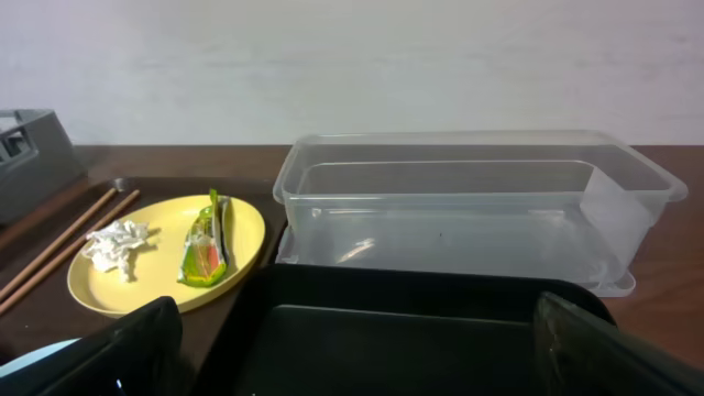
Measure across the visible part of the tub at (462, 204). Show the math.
True span ≈ 31.5 cm
Edge pixels: (277, 179), (656, 220)
Apparent span = √((656 − 277)² + (220 − 179)²) = 381 px
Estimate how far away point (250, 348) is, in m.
0.274
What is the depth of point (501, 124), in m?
0.570
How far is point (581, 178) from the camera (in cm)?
37.7
